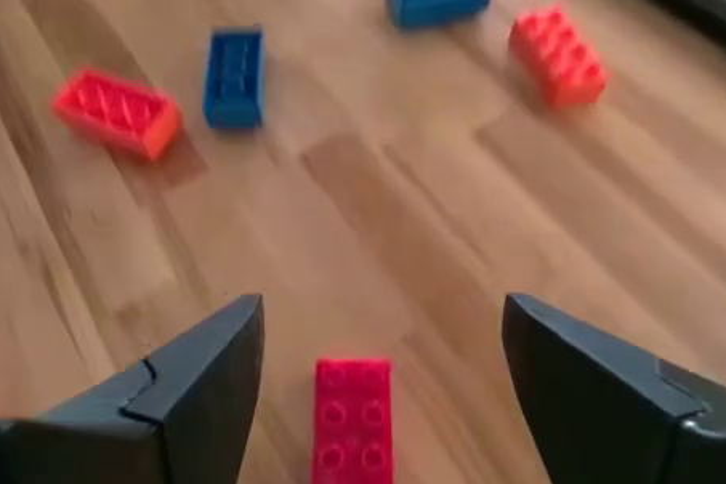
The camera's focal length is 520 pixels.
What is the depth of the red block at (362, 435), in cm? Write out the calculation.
Physical span ≈ 3.0 cm
Edges: (314, 435), (391, 435)
Span in pixels = 391 - 314 = 77 px
Depth = focal length × physical span / span in pixels = 520 × 3.0 / 77 = 20.3 cm
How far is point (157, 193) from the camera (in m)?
0.287
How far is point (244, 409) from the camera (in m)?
0.089
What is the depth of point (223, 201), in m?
0.283
